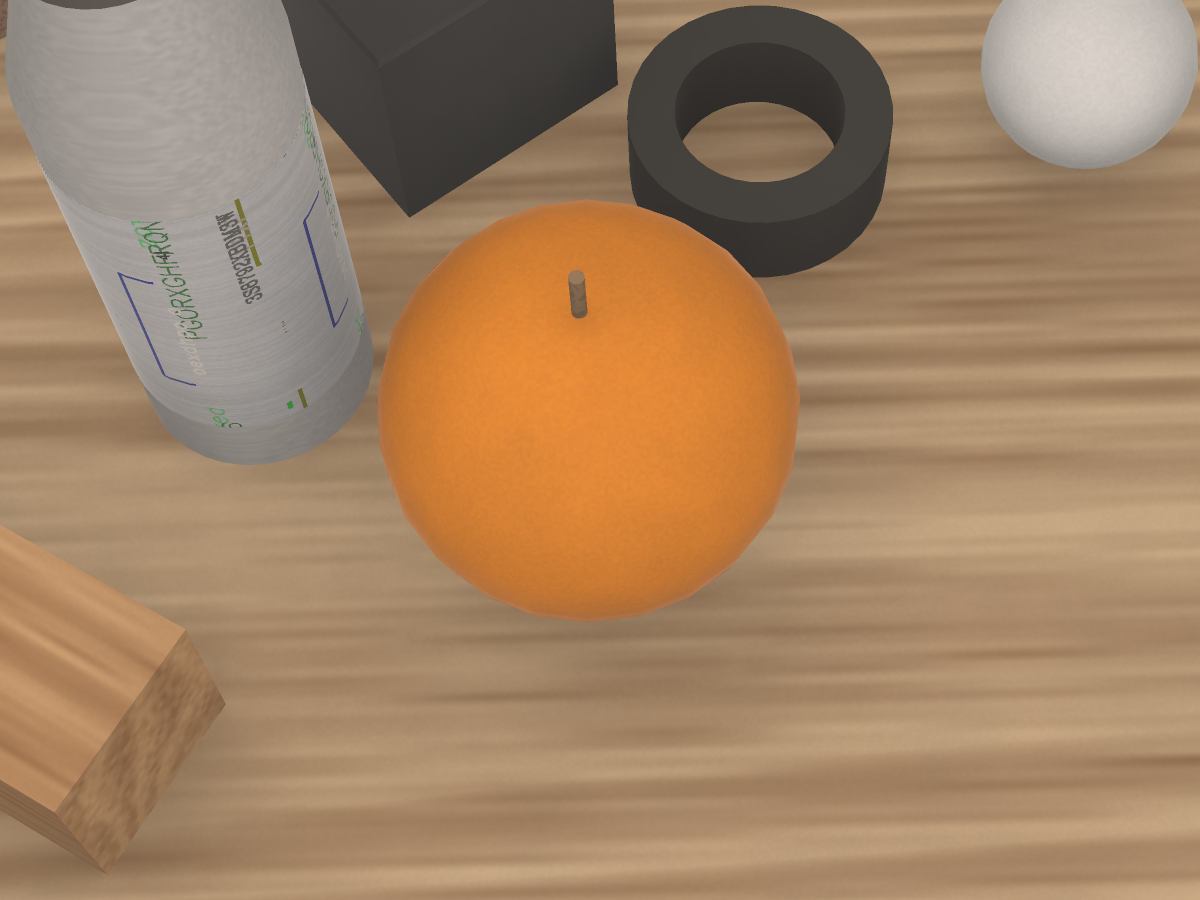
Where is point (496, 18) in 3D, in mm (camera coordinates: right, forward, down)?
(-19, 395, -78)

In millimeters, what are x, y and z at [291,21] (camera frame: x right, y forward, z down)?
(-58, 414, -81)

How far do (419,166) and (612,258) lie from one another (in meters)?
0.081

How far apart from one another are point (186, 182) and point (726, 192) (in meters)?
0.117

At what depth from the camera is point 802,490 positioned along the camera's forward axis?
396 mm

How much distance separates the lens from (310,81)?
0.429 meters

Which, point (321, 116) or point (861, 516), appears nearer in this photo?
point (861, 516)

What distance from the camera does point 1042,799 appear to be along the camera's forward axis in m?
0.368

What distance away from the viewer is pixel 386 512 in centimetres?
39.7

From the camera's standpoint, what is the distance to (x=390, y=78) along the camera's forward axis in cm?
38.8

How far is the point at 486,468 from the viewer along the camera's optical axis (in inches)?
13.34

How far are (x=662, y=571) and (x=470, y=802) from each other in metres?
0.057

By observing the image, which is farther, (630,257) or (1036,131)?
(1036,131)

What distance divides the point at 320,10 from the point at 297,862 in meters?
0.150

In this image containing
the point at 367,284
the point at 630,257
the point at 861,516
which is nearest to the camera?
the point at 630,257

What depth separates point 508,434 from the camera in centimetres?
33.6

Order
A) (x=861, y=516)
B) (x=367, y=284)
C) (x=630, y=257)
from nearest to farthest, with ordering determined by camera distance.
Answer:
(x=630, y=257) < (x=861, y=516) < (x=367, y=284)

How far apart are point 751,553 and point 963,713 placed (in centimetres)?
4.7

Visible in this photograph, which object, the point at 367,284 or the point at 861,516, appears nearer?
the point at 861,516

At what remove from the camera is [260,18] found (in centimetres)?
31.9

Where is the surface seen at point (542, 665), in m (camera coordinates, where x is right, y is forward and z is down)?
(-0.010, 0.383, 0.038)

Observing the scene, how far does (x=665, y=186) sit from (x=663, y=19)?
5.7 centimetres

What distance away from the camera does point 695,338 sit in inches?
13.42
